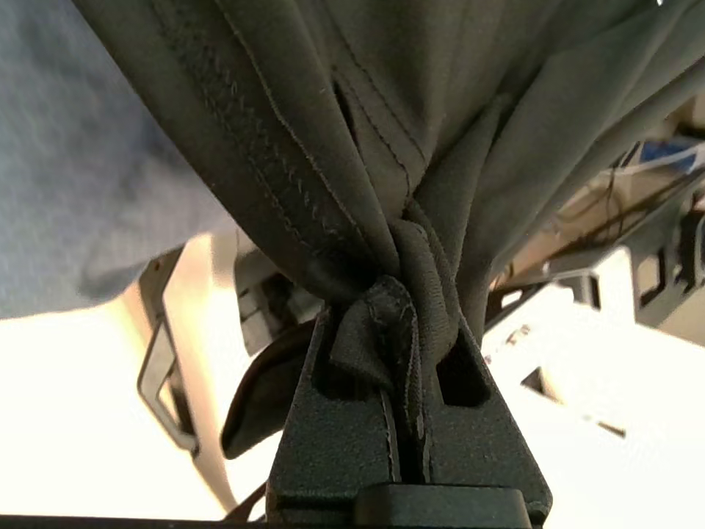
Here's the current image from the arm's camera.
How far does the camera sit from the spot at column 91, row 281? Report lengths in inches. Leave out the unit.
7.7
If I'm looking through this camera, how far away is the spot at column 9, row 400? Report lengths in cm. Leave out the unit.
60.1
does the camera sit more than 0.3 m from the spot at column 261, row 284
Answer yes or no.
yes
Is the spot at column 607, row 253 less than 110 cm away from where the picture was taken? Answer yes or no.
yes
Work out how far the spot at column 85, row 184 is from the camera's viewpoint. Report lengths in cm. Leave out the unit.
16.0
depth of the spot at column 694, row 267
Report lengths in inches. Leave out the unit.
21.1
